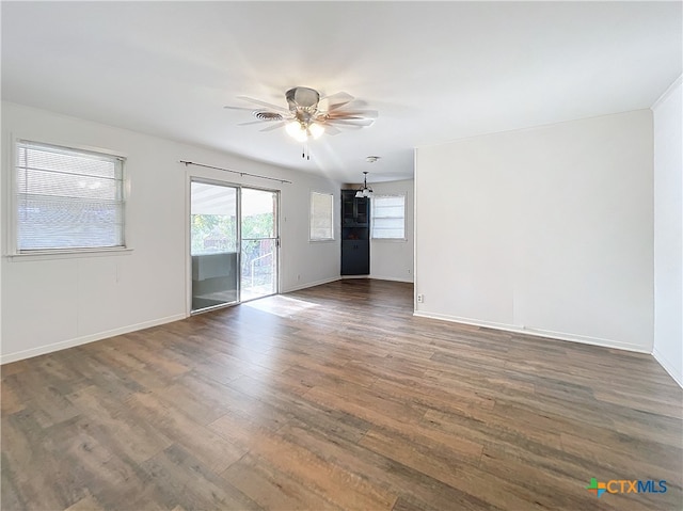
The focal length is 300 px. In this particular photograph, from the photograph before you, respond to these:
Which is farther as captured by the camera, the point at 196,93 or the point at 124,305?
the point at 124,305

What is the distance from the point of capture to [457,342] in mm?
3441

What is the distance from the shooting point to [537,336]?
3641mm

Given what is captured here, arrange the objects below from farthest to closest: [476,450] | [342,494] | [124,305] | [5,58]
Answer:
[124,305], [5,58], [476,450], [342,494]

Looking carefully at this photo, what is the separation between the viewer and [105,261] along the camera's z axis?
360cm

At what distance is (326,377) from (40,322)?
3.08 metres

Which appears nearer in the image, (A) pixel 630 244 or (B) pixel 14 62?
(B) pixel 14 62

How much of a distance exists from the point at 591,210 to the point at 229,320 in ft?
15.7

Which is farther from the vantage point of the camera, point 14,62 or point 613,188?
point 613,188

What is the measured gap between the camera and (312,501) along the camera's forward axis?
141 cm

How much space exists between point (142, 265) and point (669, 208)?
5818mm

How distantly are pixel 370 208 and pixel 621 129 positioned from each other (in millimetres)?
5505

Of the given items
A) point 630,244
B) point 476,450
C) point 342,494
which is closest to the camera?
point 342,494

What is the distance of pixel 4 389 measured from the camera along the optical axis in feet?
7.85

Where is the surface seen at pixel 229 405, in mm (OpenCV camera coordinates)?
(-825, 1113, 2197)

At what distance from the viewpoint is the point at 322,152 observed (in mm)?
4793

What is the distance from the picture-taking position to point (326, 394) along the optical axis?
2354 millimetres

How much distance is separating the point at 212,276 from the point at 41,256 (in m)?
2.11

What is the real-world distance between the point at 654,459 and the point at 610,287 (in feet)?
7.08

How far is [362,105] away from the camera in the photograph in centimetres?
292

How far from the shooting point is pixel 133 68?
230cm

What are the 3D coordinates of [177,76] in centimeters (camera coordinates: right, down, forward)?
(-133, -145, 240)

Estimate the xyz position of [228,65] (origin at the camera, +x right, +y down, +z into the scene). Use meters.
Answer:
(-0.85, -1.43, 2.24)
